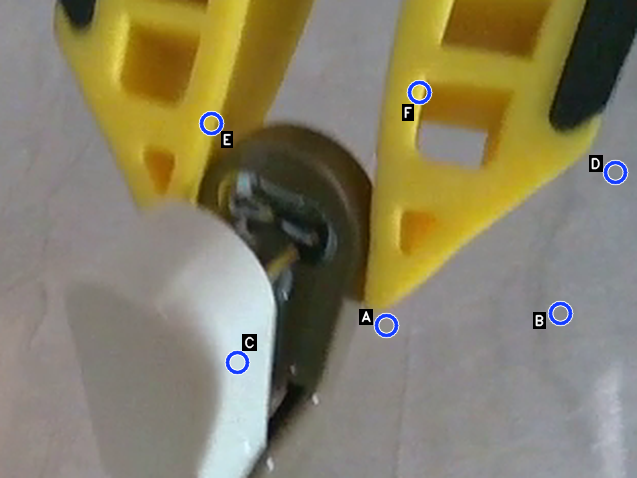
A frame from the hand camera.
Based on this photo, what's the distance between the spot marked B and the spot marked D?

Approx. 2.8 inches.

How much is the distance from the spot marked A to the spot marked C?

Approx. 8.5 inches.

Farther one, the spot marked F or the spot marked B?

The spot marked B.

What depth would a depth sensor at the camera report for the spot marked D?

Approx. 13.7 inches.

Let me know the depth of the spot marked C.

Approx. 3.7 inches.

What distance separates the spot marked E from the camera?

Approx. 4.3 inches.

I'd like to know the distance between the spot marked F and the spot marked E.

Approx. 1.1 inches.

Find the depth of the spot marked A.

Approx. 12.1 inches.

